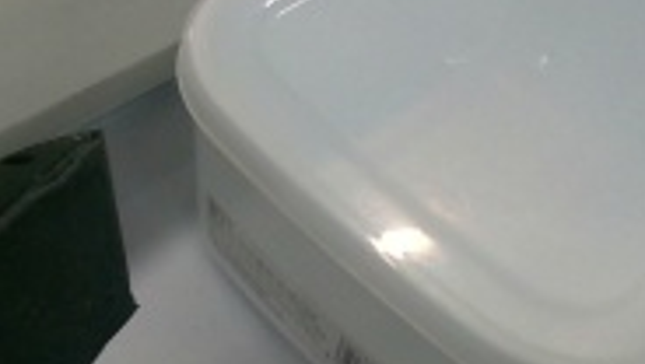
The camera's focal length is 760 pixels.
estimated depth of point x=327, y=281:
141 mm
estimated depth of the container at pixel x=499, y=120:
141 mm
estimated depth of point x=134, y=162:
205 mm
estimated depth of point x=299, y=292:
152 mm
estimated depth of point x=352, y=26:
152 mm
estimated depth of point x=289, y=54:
144 mm
